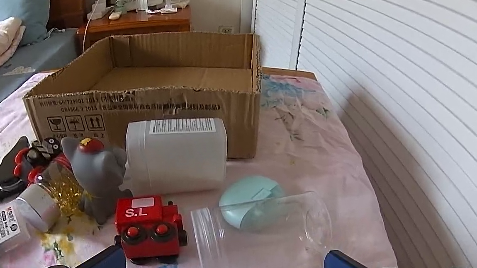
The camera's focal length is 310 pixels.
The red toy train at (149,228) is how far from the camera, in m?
The depth is 0.218 meters.

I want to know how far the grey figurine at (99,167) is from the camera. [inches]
Somewhere near 8.5 inches.

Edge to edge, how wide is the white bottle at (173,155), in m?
It's about 0.082 meters across.

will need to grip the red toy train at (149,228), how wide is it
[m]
My estimate is 0.049 meters.

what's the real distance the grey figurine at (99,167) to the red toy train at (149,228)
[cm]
Roughly 5.9 centimeters.

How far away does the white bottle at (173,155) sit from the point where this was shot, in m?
About 0.249 meters.

